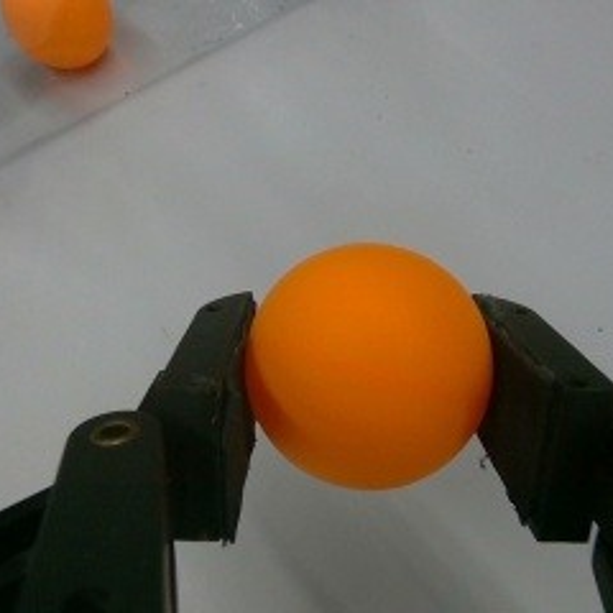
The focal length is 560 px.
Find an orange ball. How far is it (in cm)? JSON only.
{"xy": [60, 29], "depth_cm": 20.6}
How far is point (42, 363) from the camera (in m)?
0.169
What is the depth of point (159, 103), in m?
0.220
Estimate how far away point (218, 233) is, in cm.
18.9
